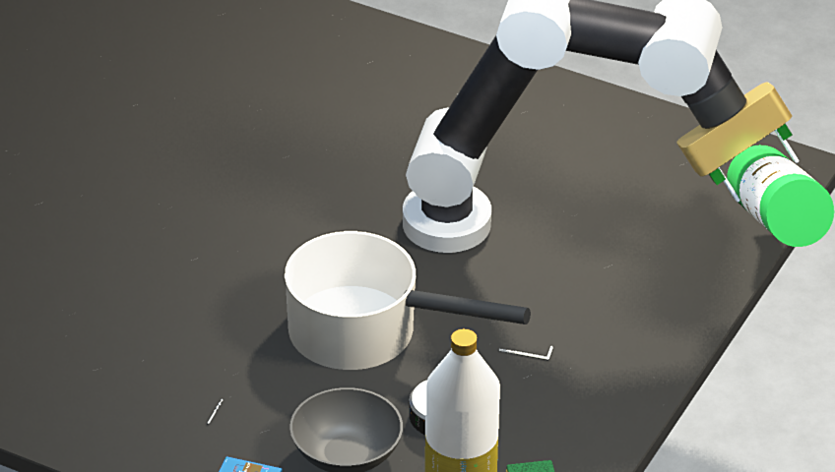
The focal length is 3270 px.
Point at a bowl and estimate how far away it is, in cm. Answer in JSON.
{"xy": [346, 430], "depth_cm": 416.3}
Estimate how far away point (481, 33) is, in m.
5.848
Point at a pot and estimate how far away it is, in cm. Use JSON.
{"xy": [364, 301], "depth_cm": 435.5}
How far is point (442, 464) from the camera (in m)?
3.925
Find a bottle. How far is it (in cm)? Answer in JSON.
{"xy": [462, 411], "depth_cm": 385.9}
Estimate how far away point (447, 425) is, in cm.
387.9
